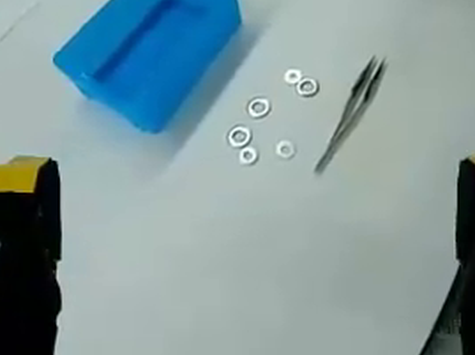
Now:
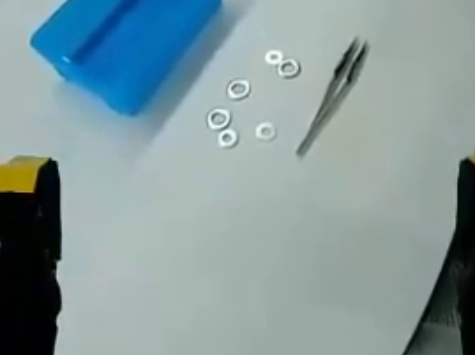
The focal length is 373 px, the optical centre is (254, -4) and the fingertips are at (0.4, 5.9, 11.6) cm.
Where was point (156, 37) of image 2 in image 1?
[178, 58]
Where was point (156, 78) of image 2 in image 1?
[177, 96]
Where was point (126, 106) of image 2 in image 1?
[148, 124]
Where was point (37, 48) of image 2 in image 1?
[60, 66]
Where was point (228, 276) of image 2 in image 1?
[246, 287]
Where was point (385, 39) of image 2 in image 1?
[402, 59]
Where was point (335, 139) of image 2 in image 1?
[353, 156]
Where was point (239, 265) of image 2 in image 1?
[257, 277]
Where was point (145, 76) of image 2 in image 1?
[166, 94]
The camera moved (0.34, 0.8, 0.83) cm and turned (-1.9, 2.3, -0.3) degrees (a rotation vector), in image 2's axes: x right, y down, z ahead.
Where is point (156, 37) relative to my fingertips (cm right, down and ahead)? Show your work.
Match in image 1: (178, 58)
Lens distortion: small
Without the rotation = (178, 58) rotated by (1.9, -2.3, 0.3) degrees = (162, 45)
Shift in y = 45 − 37 = 8 px, too small to triangulate
Depth by eye ≈ 29.9 cm
Right of the camera ≈ -8.1 cm
Down from the camera ≈ 3.5 cm
Offset = (right, down, depth) − fingertips = (-8.1, 3.5, 29.9) − (0.4, 5.9, 11.6) = (-8.5, -2.4, 18.3) cm
If I closed now, would that point be between the fingertips? no
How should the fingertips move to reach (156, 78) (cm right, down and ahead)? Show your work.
Match in image 1: (177, 96)
Lens distortion: small
Without the rotation = (177, 96) rotated by (1.9, -2.3, 0.3) degrees = (161, 83)
Shift in x = 161 − 156 = 5 px, too small to triangulate
Depth by eye ≈ 31.0 cm
Right of the camera ≈ -8.5 cm
Down from the camera ≈ 7.2 cm
Offset = (right, down, depth) − fingertips = (-8.5, 7.2, 31.0) − (0.4, 5.9, 11.6) = (-8.9, 1.3, 19.4) cm
If I closed now, would that point be between the fingertips? no
